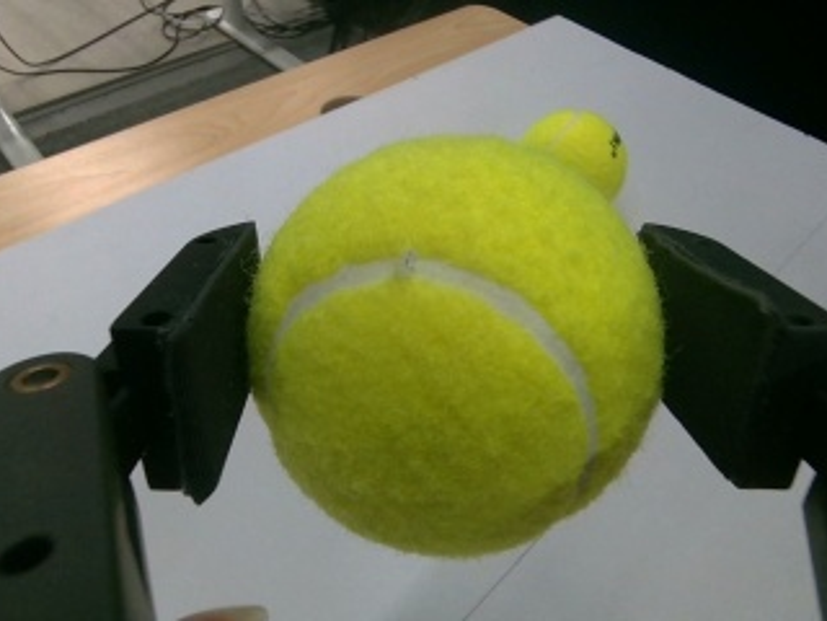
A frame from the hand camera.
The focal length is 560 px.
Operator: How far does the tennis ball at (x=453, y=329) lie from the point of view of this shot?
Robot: 75 mm.
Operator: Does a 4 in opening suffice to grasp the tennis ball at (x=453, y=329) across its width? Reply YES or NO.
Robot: YES.
